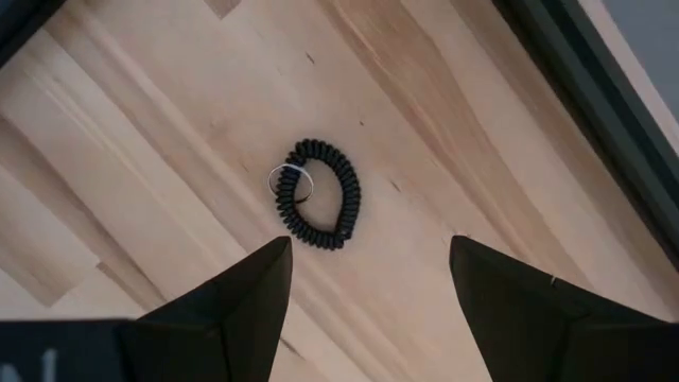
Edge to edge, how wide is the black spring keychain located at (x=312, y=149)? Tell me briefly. About 5.0 centimeters, judging by the image.
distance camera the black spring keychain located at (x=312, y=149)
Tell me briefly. Depth: 17.6 centimeters.
